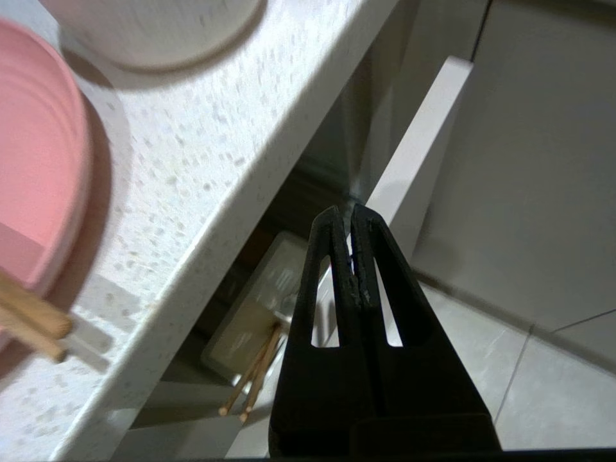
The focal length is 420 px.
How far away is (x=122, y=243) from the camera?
0.615 feet

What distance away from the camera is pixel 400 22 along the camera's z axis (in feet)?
1.235

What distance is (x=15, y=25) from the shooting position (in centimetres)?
21.5

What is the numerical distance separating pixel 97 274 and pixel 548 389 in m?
0.975

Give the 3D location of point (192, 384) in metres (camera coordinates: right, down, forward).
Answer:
(-0.103, 0.136, 0.369)

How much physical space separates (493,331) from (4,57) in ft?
3.217

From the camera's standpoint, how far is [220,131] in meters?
0.204

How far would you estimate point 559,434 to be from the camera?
84.1 centimetres

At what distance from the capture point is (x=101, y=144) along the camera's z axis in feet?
0.688

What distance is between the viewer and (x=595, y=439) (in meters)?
0.823

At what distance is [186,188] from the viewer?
0.194m

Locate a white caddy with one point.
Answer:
[248,308]

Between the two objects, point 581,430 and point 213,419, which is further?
point 581,430

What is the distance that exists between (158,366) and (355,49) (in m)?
0.198

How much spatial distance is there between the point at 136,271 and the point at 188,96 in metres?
0.093

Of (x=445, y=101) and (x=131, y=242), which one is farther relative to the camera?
(x=445, y=101)

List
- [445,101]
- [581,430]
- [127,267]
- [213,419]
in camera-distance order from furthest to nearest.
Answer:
[581,430], [213,419], [445,101], [127,267]

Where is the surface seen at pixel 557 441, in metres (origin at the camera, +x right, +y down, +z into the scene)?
(0.520, 0.438, 0.840)
